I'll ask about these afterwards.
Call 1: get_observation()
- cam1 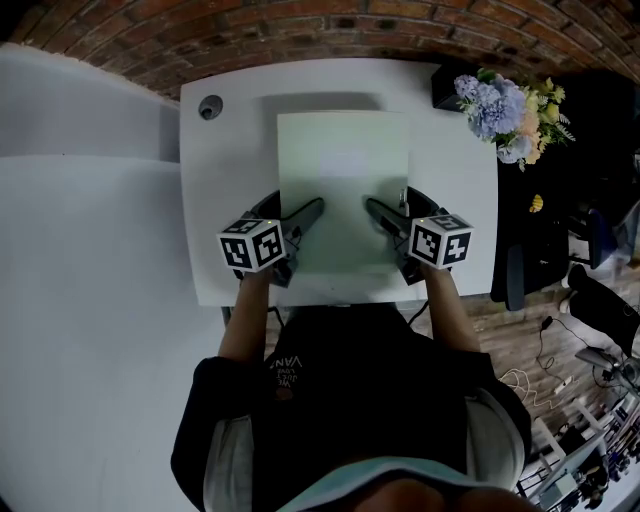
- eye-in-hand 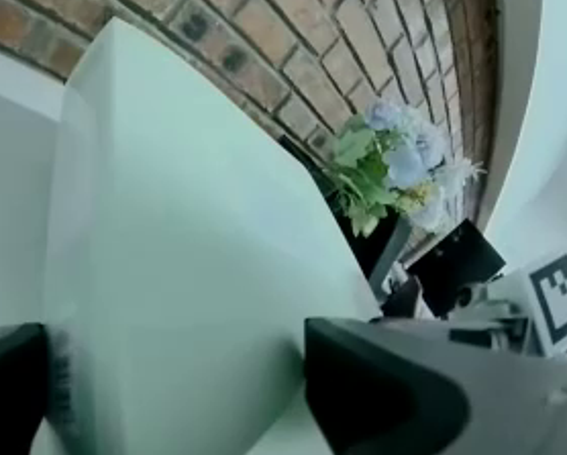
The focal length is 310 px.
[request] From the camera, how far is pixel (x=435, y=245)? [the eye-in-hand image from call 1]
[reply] 180.8 cm.
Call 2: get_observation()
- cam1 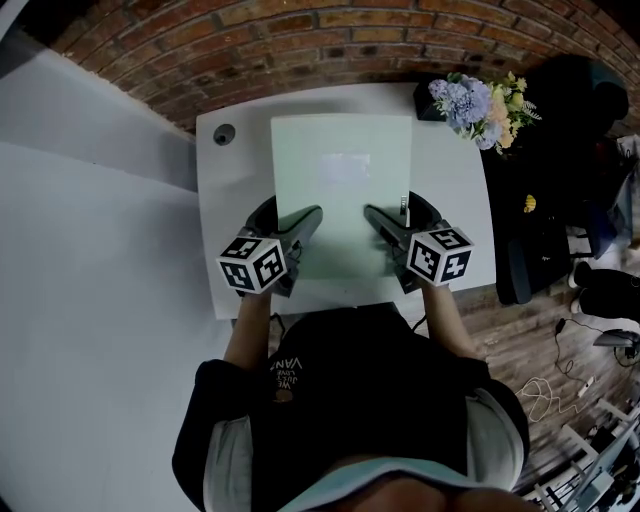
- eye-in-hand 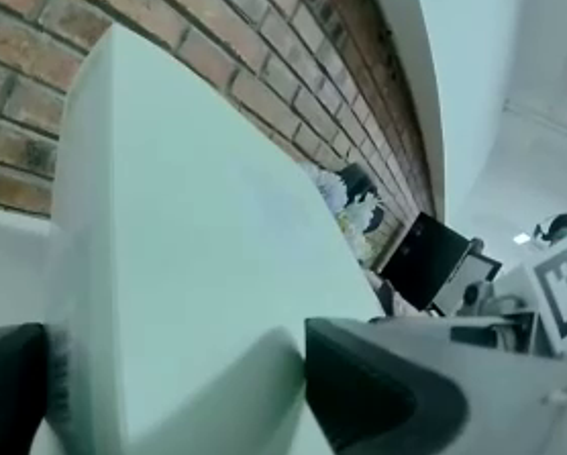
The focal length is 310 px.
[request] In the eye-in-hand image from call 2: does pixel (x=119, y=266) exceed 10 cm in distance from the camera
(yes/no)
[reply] No.
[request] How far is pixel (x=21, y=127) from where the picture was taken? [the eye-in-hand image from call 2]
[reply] 25.3 cm.
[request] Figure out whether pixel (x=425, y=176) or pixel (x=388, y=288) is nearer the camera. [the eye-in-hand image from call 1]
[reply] Pixel (x=425, y=176).
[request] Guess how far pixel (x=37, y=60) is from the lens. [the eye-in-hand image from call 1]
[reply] 22.2 cm.
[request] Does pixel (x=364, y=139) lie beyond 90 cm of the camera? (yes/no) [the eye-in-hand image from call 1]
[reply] No.
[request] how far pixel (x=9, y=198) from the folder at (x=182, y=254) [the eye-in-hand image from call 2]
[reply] 37.0 cm.
